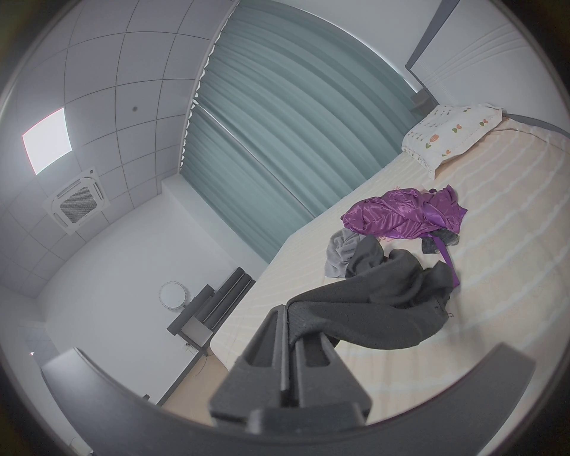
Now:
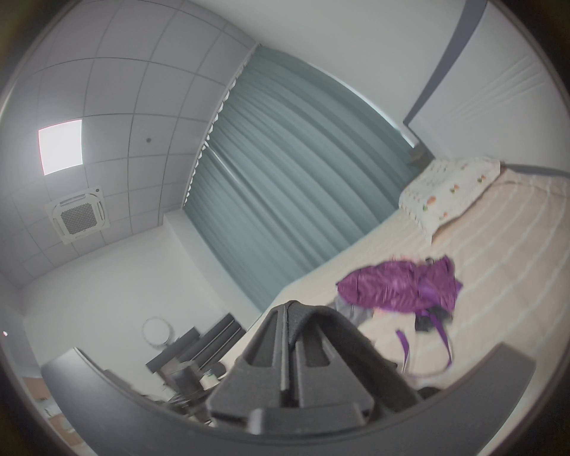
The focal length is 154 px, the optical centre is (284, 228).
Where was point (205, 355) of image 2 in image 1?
[221, 309]
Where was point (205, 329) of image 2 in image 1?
[218, 286]
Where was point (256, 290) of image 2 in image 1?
[262, 243]
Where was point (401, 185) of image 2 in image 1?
[405, 131]
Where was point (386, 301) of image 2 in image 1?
[391, 228]
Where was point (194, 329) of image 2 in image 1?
[208, 286]
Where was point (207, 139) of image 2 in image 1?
[195, 97]
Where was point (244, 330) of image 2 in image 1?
[254, 281]
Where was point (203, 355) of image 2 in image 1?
[219, 310]
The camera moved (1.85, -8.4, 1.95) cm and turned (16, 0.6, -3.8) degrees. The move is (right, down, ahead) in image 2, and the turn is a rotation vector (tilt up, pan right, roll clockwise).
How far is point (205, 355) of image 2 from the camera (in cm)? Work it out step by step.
Match in image 1: (221, 309)
Lens distortion: too large to triangulate
Depth ~ 176.7 cm
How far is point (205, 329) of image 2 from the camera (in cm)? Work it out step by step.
Match in image 1: (218, 286)
Lens distortion: too large to triangulate
Depth ~ 224.5 cm
